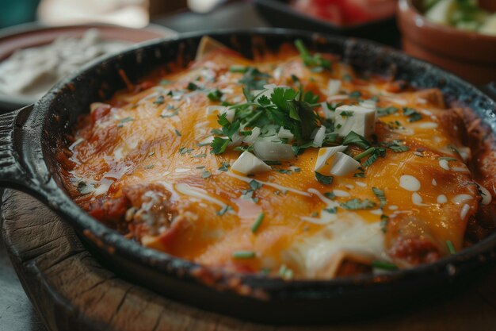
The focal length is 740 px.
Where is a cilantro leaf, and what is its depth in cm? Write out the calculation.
Position in the image: (358, 204)
Edge pixels: (339, 204), (375, 204)
Size in the image = 375 - 339 = 36 px
Actual size ≈ 1.8 cm
Distance = focal length * actual size / size in the image = 740 * 1.8 / 36 = 37.0 cm
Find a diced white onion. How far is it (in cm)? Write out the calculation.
Position in the image: (272, 151)
Edge pixels: (253, 148), (294, 154)
Size in the image = sqrt((294 - 253)^2 + (154 - 148)^2) = 41 px
Actual size ≈ 2.3 cm
Distance = focal length * actual size / size in the image = 740 * 2.3 / 41 = 41.5 cm
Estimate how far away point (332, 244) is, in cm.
36.4
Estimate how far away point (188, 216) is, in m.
0.373
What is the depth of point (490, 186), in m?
0.438
